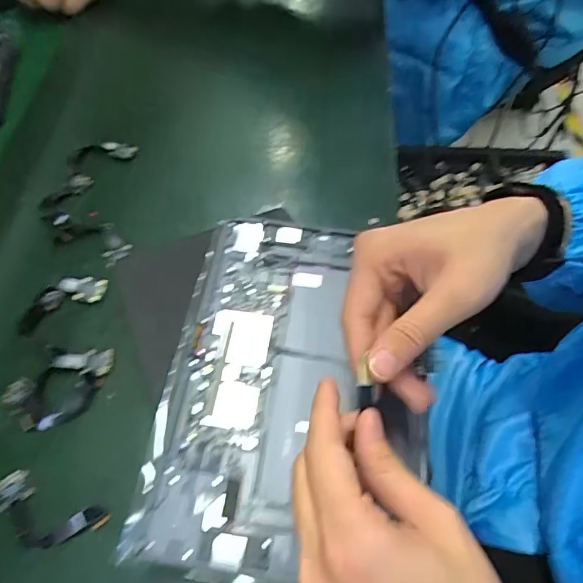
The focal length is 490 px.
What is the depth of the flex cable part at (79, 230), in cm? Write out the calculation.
Endpoints: (42, 217), (130, 253)
Physical span ≈ 8.3 cm
Apparent span = √((130 - 42)² + (253 - 217)²) = 95 px
Depth = focal length · physical span / apparent span = 490 · 8.3 / 95 = 42.8 cm
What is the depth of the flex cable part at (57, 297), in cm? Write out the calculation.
Endpoints: (17, 324), (108, 281)
Physical span ≈ 8.1 cm
Apparent span = √((108 - 17)² + (324 - 281)²) = 101 px
Depth = focal length · physical span / apparent span = 490 · 8.1 / 101 = 39.3 cm
